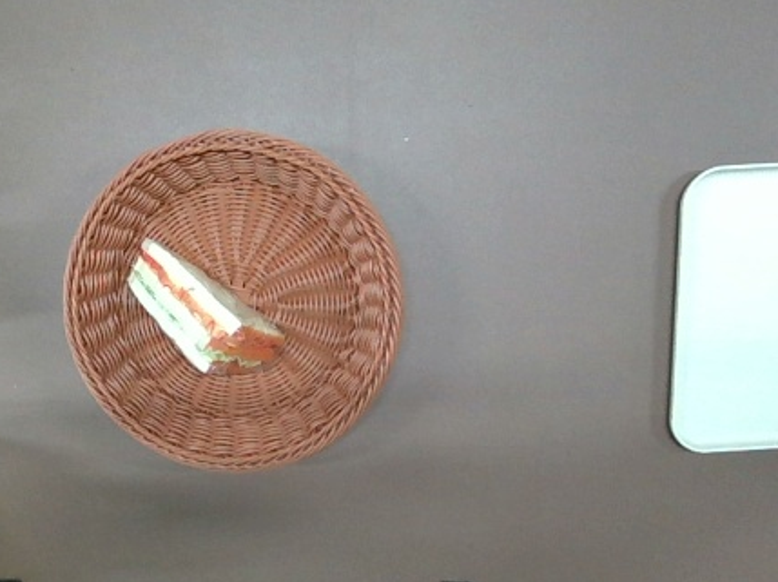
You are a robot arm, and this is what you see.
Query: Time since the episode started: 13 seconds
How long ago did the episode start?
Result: 13 seconds ago
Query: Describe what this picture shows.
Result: A sandwich wedge lies in a round reddish-brown woven basket on a grey-brown surface, with part of a white tray at the right edge.
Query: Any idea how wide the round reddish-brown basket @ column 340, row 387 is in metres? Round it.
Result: Maybe 0.29 m.
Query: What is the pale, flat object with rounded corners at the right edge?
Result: a white tray
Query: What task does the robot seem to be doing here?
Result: It seems to be moving a food item between a round container and a flat white one.
